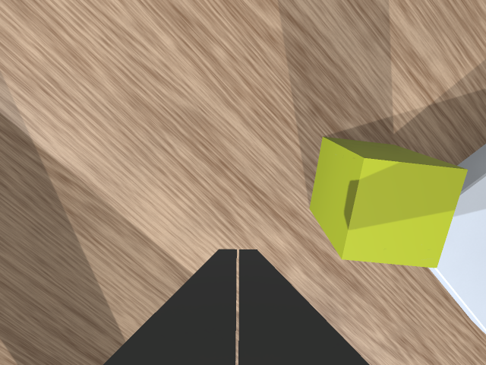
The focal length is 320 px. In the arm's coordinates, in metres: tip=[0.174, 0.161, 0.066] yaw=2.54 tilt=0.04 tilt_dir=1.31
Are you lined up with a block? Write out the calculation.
Block: at (384, 201)
Spot straight below the gripper: (236, 194)
Error right in the picture: about 0.055 m
Error up in the picture: about 0.016 m (measured in the arm's xy plane; from this camera angle, the point appears below the landing spot)
Picture right, in the arm's axes = (cos(yaw), sin(yaw)) = (cos(2.54), sin(2.54)) = (-0.824, 0.566)
Picture up, in the arm's axes = (-sin(yaw), cos(yaw)) = (-0.566, -0.824)
Move = error right * picture right + error up * picture up = 0.055 * (-0.824, 0.566) + 0.016 * (-0.566, -0.824) = (-0.054, 0.018) m
Target = tip + move = (0.174, 0.161) + (-0.054, 0.018) = (0.120, 0.179) m
Length of the move = sqrt((-0.054)^2 + 0.018^2) = 0.057 m
Lined up (within 0.02 m)? 0.057 >= 0.02, so no
